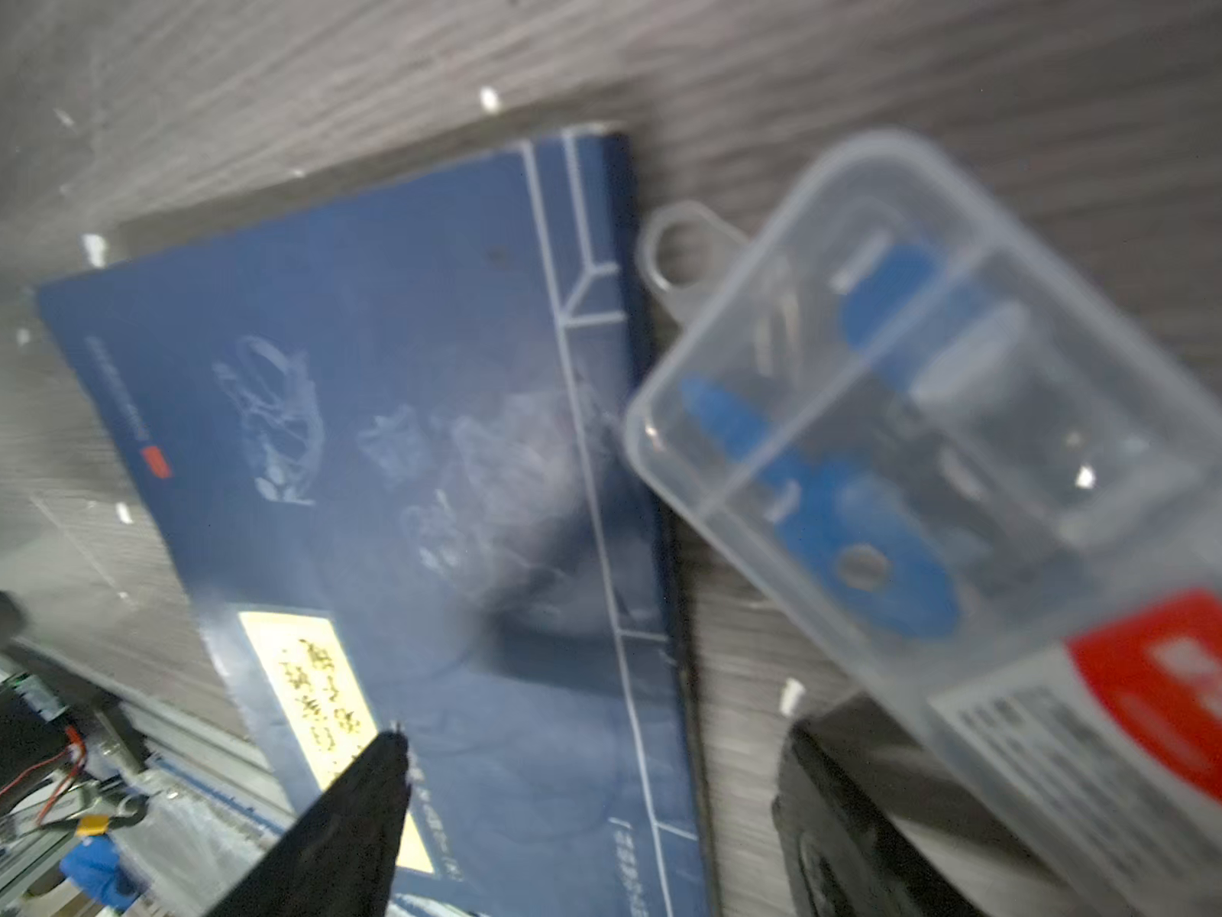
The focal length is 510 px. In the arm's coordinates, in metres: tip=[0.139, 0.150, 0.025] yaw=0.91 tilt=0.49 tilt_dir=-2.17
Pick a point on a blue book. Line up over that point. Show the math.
Blue book: pixel (410, 476)
Going straight down, the gripper lands at: (608, 723)
Gap right in the image ≈ -0.039 m
Gap up in the image ≈ 0.043 m
Image right, in the arm's axes = (cos(yaw), sin(yaw)) = (cos(0.91), sin(0.91)) = (0.614, 0.790)
Image up, in the arm's axes = (-sin(yaw), cos(yaw)) = (-0.790, 0.614)
Move = gap right * image right + gap up * image up = -0.039 * (0.614, 0.790) + 0.043 * (-0.790, 0.614) = (-0.058, -0.004) m
Goal = tip + move = (0.139, 0.150) + (-0.058, -0.004) = (0.081, 0.146) m
Length of the move = sqrt((-0.058)^2 + (-0.004)^2) = 0.058 m
Lined up before moving (within 0.02 m)? 0.058 >= 0.02, so no
